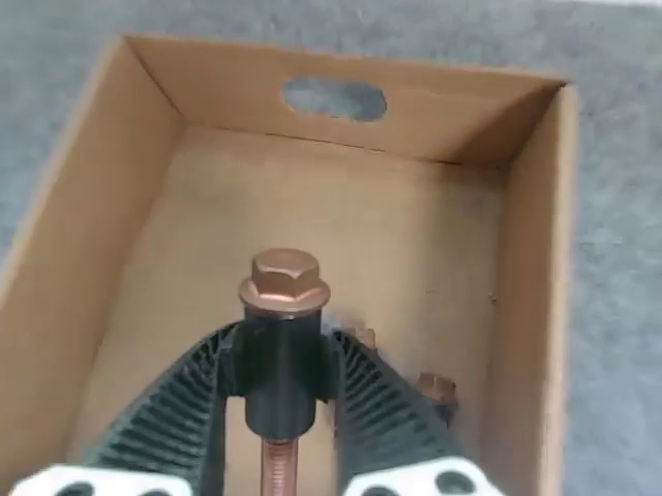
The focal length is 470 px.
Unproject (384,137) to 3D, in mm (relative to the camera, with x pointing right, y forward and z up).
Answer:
(23, 234, 56)

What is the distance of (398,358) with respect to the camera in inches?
8.34

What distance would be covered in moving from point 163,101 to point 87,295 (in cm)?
10.6

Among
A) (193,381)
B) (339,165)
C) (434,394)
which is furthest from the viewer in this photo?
(339,165)

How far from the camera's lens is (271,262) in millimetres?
109

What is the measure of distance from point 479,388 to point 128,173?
19.3 centimetres

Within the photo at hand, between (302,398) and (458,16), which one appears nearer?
(302,398)

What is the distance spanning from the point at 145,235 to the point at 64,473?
0.190 meters

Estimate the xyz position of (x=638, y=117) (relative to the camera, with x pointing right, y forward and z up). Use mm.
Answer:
(152, 236, 67)

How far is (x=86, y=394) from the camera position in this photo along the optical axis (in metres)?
0.223

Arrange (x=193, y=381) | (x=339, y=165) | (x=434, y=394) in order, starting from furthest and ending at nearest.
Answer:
(x=339, y=165), (x=434, y=394), (x=193, y=381)

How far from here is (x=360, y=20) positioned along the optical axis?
0.281m

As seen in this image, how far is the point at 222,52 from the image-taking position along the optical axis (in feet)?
0.666

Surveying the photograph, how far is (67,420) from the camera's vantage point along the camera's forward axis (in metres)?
0.214

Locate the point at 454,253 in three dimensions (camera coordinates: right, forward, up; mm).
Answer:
(56, 224, -2)

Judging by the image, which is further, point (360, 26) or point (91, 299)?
point (360, 26)

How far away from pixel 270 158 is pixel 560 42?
171 millimetres

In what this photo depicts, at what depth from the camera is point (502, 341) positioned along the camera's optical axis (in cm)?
19.1

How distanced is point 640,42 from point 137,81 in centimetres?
26.2

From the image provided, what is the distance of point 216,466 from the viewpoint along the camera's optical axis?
86mm

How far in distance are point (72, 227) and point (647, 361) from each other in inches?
9.84

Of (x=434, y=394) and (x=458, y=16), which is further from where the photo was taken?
(x=458, y=16)

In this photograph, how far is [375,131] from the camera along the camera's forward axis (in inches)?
9.11
